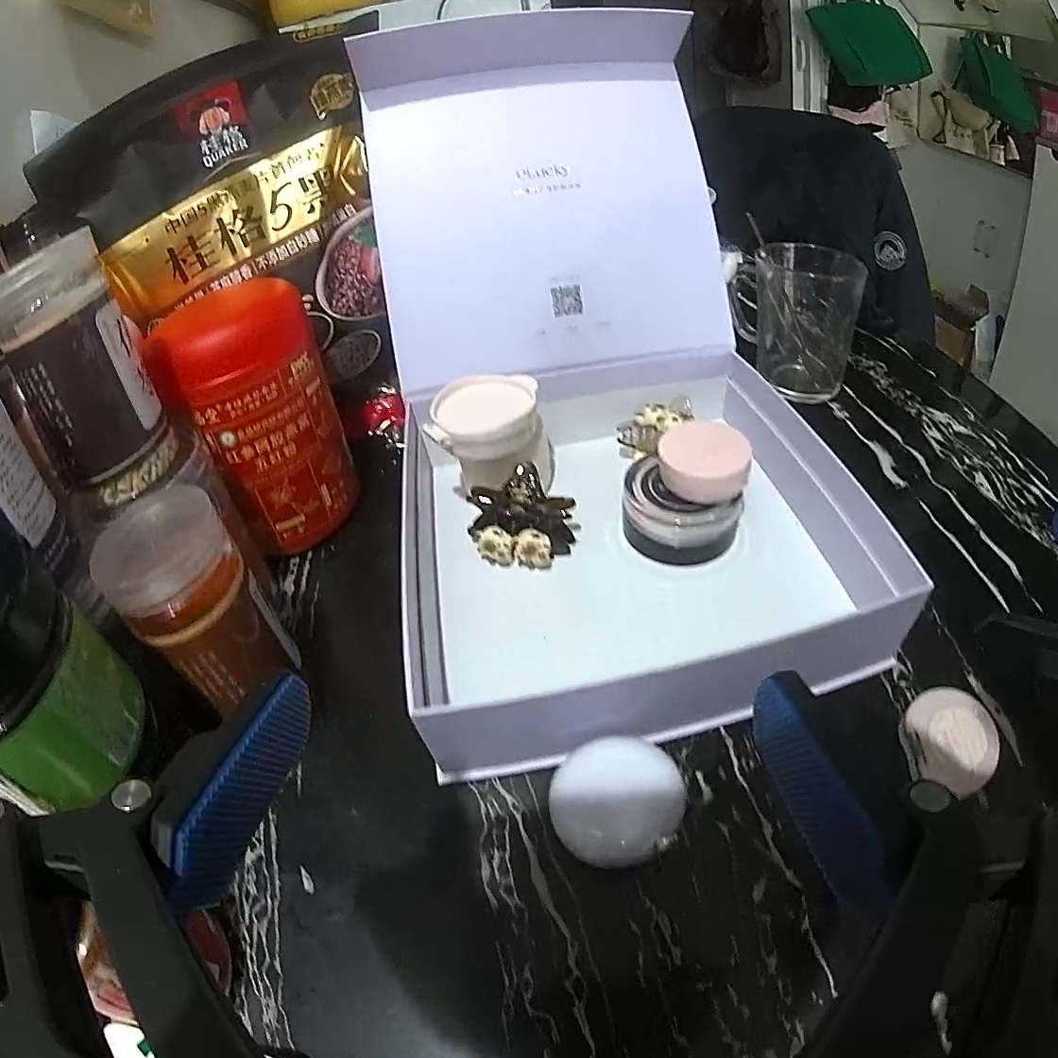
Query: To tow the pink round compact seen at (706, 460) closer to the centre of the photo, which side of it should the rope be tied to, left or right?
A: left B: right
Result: A
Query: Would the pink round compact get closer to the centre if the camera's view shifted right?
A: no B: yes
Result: B
